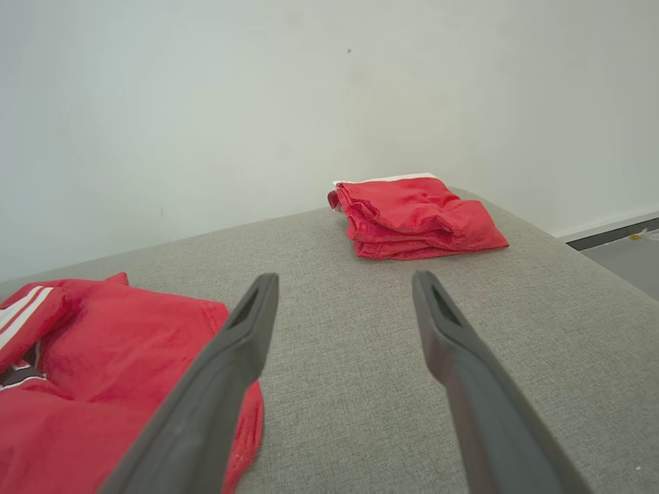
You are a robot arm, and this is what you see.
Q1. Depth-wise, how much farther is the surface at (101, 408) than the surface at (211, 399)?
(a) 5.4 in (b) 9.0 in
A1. a

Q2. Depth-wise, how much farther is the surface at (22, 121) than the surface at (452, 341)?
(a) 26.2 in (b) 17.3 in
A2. b

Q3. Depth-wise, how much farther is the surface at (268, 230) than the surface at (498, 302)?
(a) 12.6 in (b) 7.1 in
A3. b

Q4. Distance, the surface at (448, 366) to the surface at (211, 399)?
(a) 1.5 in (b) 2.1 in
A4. b

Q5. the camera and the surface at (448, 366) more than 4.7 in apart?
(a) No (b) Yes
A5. a

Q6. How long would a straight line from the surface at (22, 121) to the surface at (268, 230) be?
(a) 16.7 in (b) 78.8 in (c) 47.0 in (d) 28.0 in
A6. a

